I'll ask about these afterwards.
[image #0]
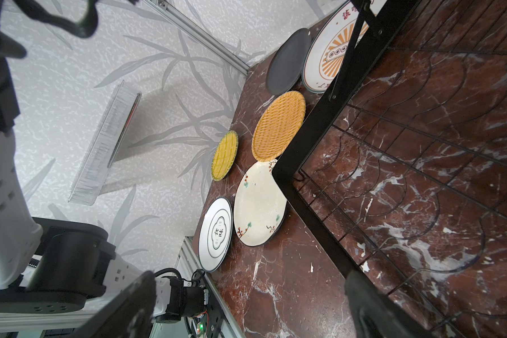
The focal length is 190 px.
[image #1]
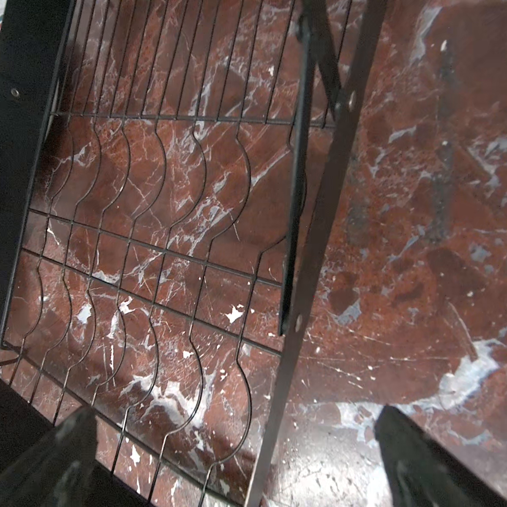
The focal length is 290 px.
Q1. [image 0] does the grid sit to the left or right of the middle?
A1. right

